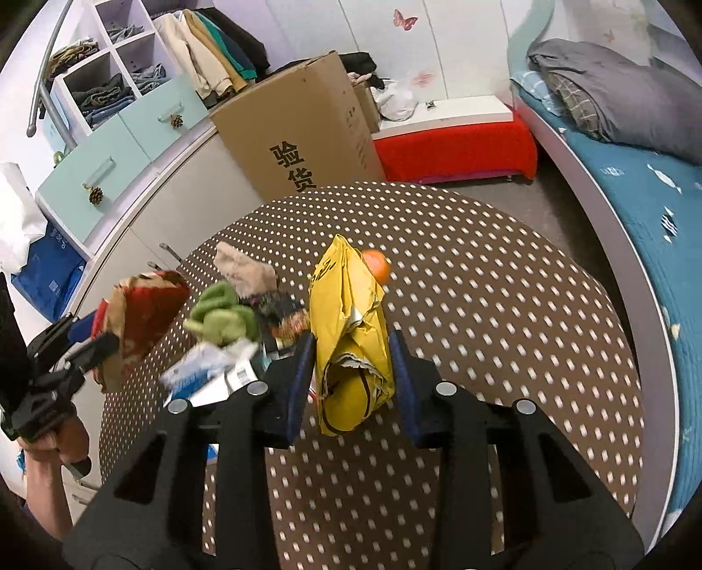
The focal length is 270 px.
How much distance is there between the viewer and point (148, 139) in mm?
652

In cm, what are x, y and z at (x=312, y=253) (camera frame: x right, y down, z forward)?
(-3.7, -1.6, 25.4)

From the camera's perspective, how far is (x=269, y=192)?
1.047 m

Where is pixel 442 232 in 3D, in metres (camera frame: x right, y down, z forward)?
(0.074, -0.032, 0.213)

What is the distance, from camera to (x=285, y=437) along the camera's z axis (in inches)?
2.39

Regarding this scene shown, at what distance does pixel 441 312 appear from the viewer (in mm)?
171

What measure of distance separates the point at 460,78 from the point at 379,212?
1381 mm

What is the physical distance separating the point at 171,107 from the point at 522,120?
152.5 cm

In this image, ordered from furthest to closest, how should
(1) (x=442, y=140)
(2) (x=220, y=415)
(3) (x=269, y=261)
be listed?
(1) (x=442, y=140) → (3) (x=269, y=261) → (2) (x=220, y=415)

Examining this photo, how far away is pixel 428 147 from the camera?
112.1cm

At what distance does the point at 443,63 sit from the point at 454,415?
1.544 metres

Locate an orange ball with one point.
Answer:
[377,265]

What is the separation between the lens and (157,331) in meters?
0.176

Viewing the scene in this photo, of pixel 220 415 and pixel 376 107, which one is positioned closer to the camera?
pixel 220 415

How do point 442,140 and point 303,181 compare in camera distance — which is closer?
point 303,181

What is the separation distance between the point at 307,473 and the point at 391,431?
60mm

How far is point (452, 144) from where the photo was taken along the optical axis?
1079mm

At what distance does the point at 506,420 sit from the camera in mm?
63

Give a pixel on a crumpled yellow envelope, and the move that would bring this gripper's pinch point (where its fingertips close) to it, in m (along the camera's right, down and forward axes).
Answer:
(351, 325), offset (-0.001, -0.014, -0.019)
